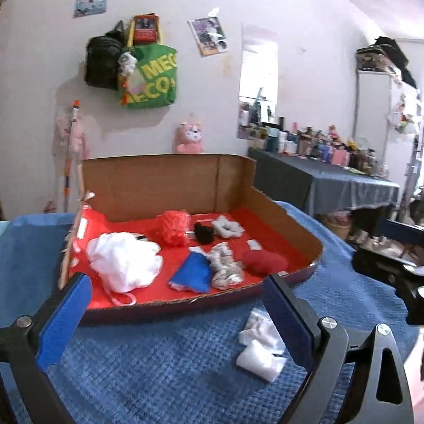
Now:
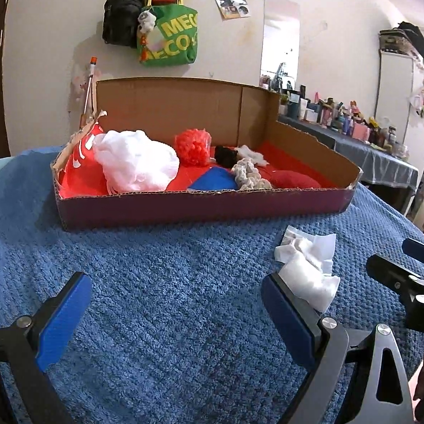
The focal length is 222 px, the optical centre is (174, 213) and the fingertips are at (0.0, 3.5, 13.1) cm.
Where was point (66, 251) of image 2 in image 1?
[81, 345]
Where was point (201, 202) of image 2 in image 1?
[181, 305]
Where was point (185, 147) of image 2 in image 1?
[167, 233]
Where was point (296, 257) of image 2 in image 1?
[252, 345]
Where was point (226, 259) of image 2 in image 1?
[201, 345]
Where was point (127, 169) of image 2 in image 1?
[119, 277]
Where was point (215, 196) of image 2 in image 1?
[191, 302]
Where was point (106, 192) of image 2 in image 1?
[103, 291]
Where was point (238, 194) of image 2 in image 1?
[209, 298]
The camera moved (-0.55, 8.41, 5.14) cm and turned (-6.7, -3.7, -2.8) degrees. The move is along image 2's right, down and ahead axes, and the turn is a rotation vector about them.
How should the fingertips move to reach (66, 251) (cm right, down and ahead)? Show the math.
In image 1: (81, 345)
Lens distortion: too large to triangulate
Depth by eye ≈ 16.8 cm
Right of the camera ≈ -9.1 cm
Down from the camera ≈ 3.2 cm
Offset = (right, down, depth) - fingertips = (-9.1, 3.2, 16.8) - (0.0, 3.5, 13.1) = (-9.1, -0.3, 3.7) cm
Between the fingers? no
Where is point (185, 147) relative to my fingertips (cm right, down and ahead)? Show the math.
In image 1: (167, 233)
Lens distortion: small
With the camera's turn undone = (167, 233) rotated by (6.7, 3.7, 2.8) degrees = (181, 207)
Disparity in y = 207 - 147 = 60 px
Pixels from centre = 207 - 213 = -6 px
Depth = (focal length · move down - pixels from centre · move ahead) / disparity = (222 · 8.41 - (-6) · 5.14) / 60 = (1867.02 - (-30.84)) / 60 = 1897.86 / 60 = 31.6 cm
Right of the camera ≈ 1.5 cm
Down from the camera ≈ -9.8 cm
Offset = (right, down, depth) - fingertips = (1.5, -9.8, 31.6) - (0.0, 3.5, 13.1) = (1.5, -13.3, 18.5) cm
Between the fingers? no
